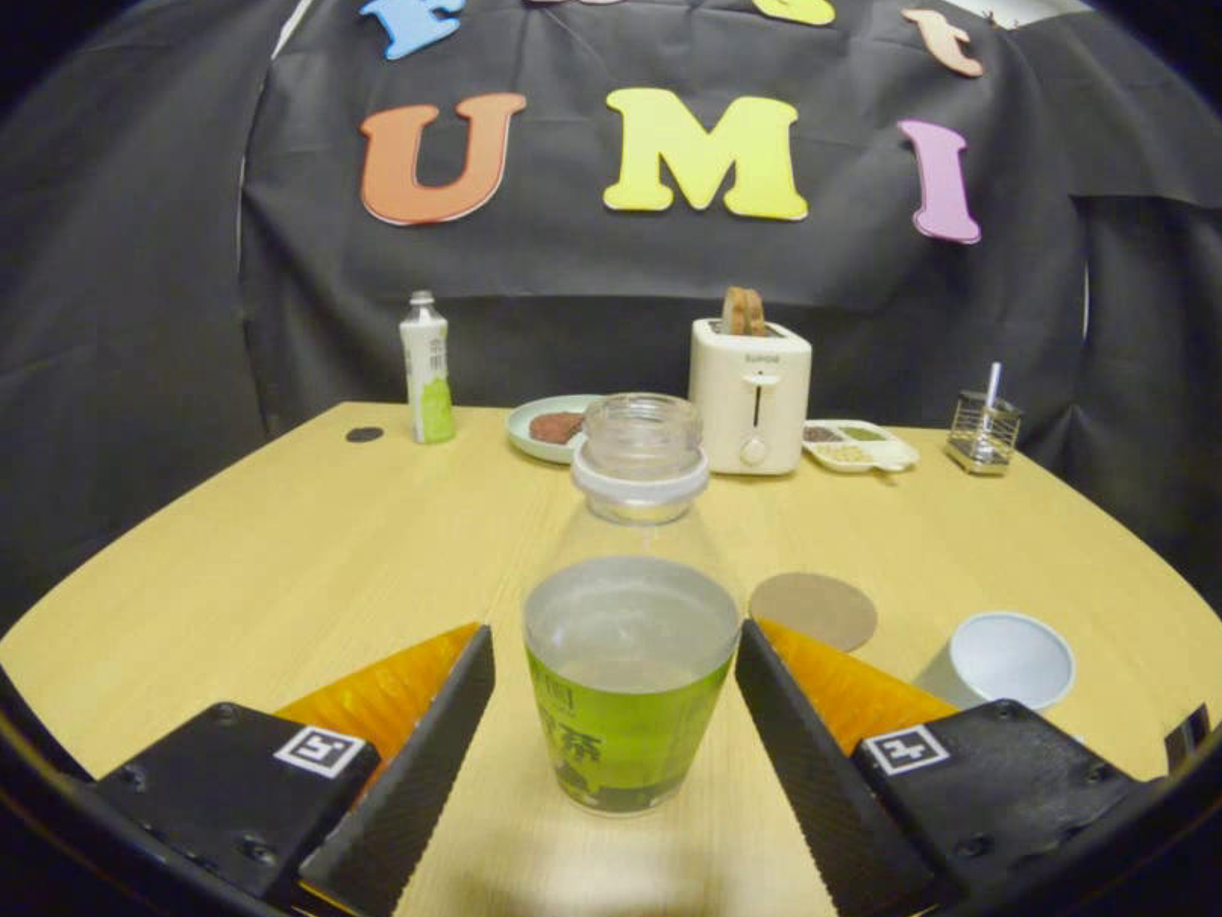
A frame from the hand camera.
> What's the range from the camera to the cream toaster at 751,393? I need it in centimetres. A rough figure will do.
Looking through the camera, the cream toaster at 751,393 is about 48cm away.
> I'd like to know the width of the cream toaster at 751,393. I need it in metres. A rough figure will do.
The span of the cream toaster at 751,393 from edge to edge is 0.12m.
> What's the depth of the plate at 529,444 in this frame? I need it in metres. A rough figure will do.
The range from the camera to the plate at 529,444 is 0.55m.
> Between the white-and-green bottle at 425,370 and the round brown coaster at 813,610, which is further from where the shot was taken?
Of the round brown coaster at 813,610 and the white-and-green bottle at 425,370, the one with the larger depth is the white-and-green bottle.
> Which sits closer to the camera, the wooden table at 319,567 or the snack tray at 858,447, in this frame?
Checking the wooden table at 319,567 against the snack tray at 858,447, the one with less depth is the wooden table.
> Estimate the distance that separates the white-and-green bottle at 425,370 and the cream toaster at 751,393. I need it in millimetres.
distance from the white-and-green bottle at 425,370 to the cream toaster at 751,393 is roughly 374mm
